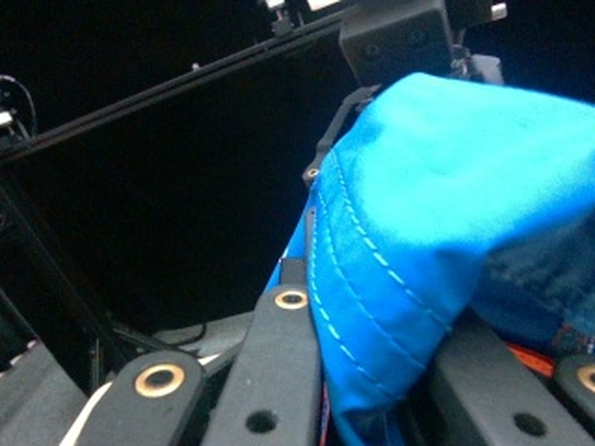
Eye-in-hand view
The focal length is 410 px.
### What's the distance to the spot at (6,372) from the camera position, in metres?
2.151

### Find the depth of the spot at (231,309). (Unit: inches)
64.2

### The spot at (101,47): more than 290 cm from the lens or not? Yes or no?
No.

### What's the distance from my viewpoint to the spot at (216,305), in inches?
64.0

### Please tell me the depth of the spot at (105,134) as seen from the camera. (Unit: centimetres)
128.5

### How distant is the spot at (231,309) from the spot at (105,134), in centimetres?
79.7

